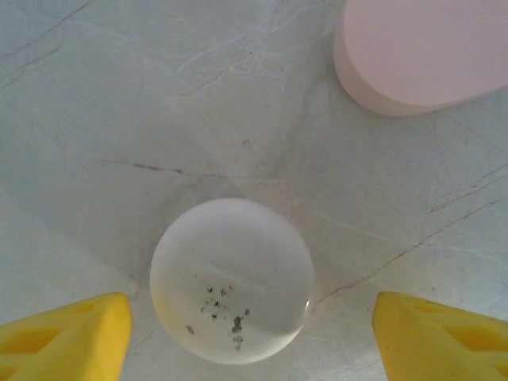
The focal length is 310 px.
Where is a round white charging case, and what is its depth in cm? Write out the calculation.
Position in the image: (232, 279)
Endpoints: (153, 255), (308, 307)
Size in pixels = √((308 - 153)² + (307 - 255)²) = 163 px
True size ≈ 4.8 cm
Depth = focal length × true size / size in pixels = 310 × 4.8 / 163 = 9.1 cm
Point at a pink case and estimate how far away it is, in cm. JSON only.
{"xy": [421, 55], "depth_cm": 7.3}
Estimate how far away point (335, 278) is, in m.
0.103
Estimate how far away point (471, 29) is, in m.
0.071
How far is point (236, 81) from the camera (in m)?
0.101
